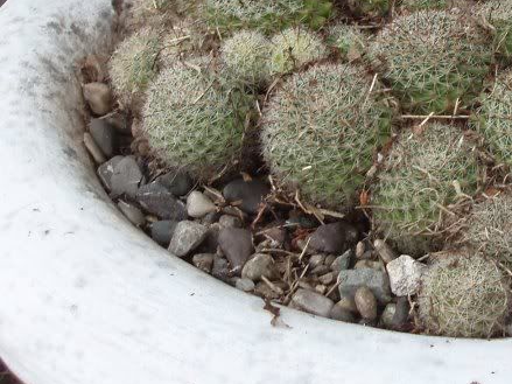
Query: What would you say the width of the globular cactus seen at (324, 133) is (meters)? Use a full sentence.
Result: In reality, the globular cactus seen at (324, 133) is 0.066 meters wide.
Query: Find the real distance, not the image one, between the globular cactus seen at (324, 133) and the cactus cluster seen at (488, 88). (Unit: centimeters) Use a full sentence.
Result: The distance from the globular cactus seen at (324, 133) to the cactus cluster seen at (488, 88) is 8.2 centimeters.
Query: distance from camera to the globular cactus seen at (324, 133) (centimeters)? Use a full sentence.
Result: In this image, the depth of the globular cactus seen at (324, 133) is roughly 73.6 centimeters.
